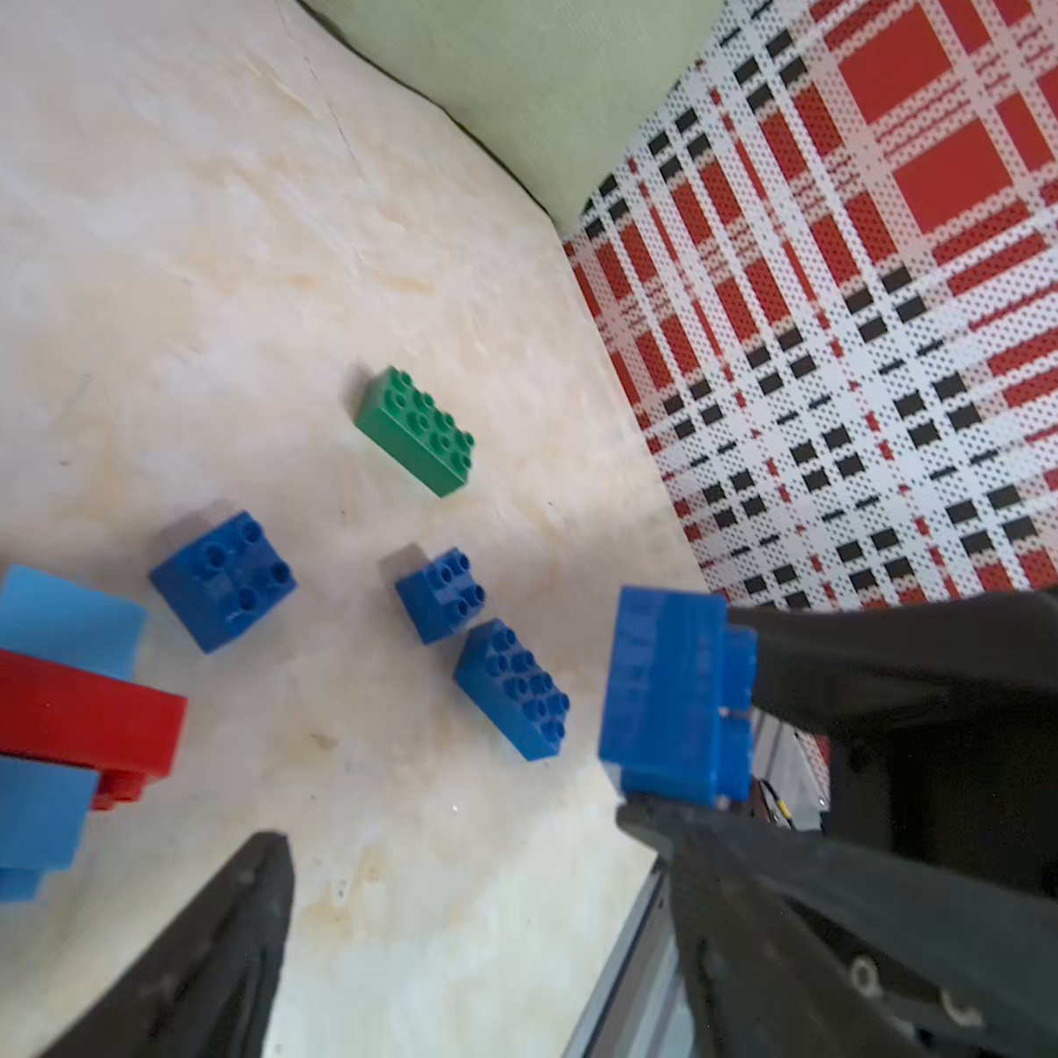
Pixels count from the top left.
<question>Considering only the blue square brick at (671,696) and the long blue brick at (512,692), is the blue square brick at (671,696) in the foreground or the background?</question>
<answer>The foreground</answer>
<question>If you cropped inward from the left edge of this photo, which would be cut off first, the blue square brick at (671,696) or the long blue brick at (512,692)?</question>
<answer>The long blue brick</answer>
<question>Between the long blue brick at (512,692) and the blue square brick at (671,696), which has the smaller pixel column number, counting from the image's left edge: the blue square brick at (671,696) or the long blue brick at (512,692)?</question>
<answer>The long blue brick</answer>
